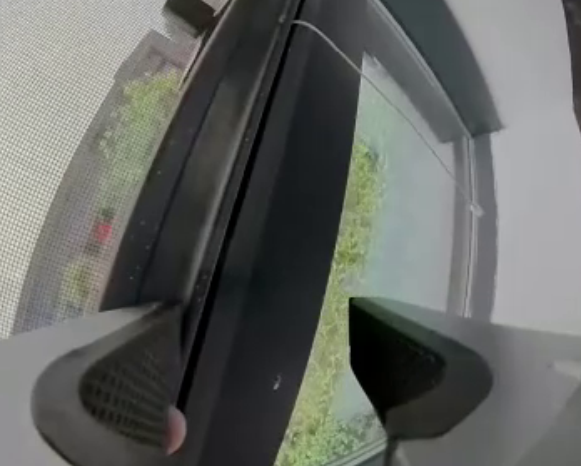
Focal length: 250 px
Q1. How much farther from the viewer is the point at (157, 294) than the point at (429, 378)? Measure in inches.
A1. Approximately 1.0 inches.

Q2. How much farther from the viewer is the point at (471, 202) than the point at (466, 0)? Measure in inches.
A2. Approximately 17.3 inches.

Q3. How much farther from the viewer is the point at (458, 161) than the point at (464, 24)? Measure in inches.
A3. Approximately 16.1 inches.

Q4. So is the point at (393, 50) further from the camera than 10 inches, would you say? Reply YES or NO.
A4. YES.

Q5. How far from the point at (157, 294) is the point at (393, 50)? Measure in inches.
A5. Approximately 26.7 inches.

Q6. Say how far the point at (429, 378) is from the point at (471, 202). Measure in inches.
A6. Approximately 36.0 inches.

